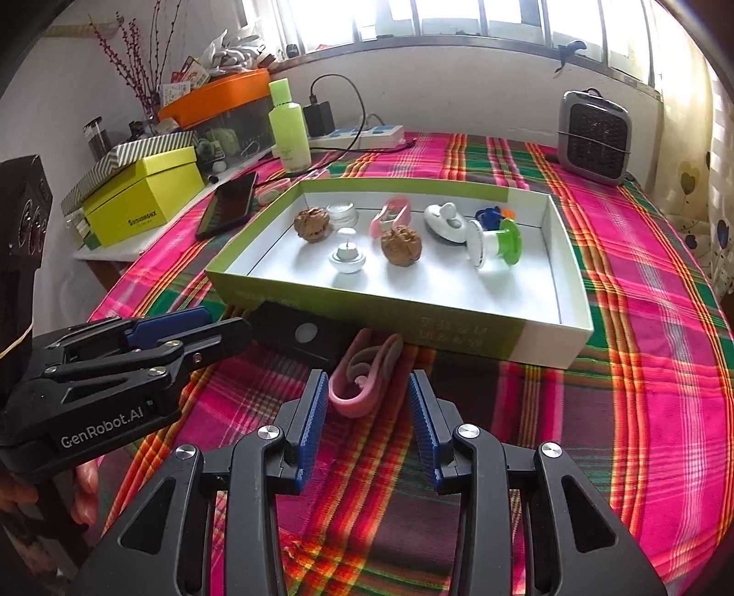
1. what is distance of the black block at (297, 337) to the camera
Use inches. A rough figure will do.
6 in
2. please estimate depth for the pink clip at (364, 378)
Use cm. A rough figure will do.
13 cm
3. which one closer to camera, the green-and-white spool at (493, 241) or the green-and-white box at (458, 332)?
the green-and-white box
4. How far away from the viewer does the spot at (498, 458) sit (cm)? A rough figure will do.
6 cm
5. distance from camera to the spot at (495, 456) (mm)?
65 mm
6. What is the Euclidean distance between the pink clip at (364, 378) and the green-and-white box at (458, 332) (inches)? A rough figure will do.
2 in
